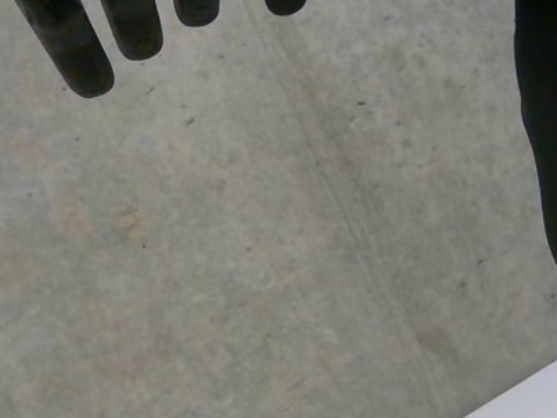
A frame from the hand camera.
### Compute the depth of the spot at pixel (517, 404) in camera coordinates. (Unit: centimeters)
65.6 centimeters

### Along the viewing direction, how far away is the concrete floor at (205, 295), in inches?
25.9 inches

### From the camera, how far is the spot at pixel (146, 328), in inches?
25.3 inches

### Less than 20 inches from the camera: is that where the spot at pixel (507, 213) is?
No

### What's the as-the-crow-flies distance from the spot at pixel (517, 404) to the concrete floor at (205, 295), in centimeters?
40.8 centimeters

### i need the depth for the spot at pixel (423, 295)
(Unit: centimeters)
70.1 centimeters

